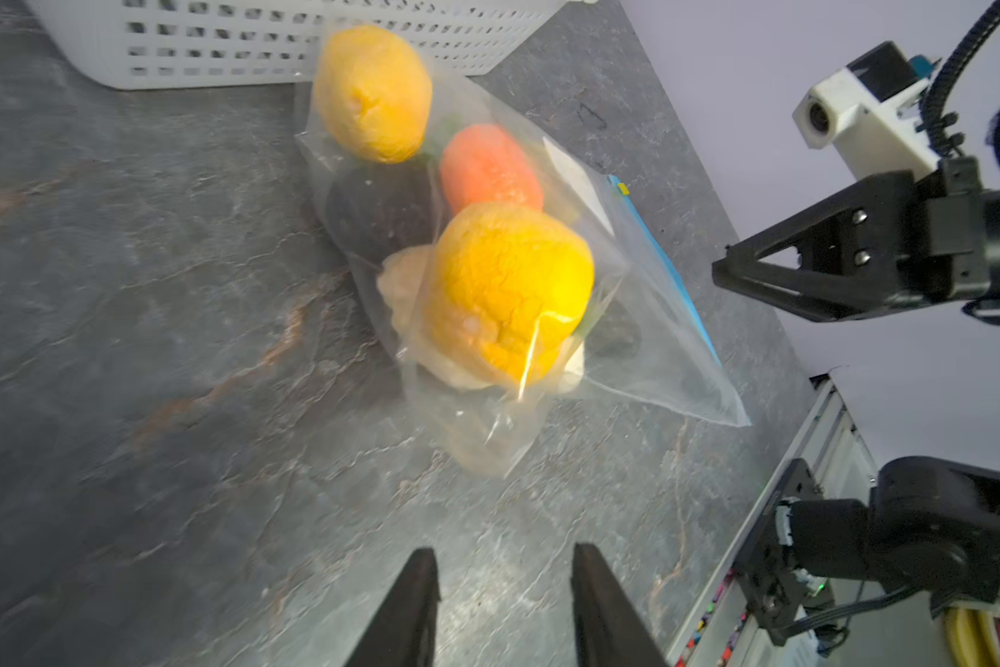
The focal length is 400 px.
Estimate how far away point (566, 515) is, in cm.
25.8
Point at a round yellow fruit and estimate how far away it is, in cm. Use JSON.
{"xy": [511, 274], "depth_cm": 12.7}
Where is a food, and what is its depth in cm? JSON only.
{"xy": [370, 77], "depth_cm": 16.8}
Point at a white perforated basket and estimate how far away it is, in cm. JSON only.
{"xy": [136, 45], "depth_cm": 16.8}
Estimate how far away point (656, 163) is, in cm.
49.7
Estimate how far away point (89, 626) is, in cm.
13.7
